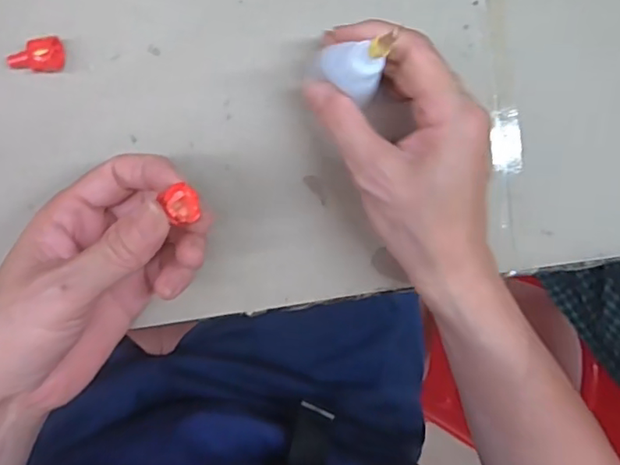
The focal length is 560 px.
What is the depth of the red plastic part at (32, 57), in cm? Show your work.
Opposite edges: (6, 58), (66, 58)
Real size ≈ 3.0 cm
Apparent size = 66 - 6 = 60 px
Distance = focal length * real size / apparent size = 560 * 3.0 / 60 = 28.0 cm
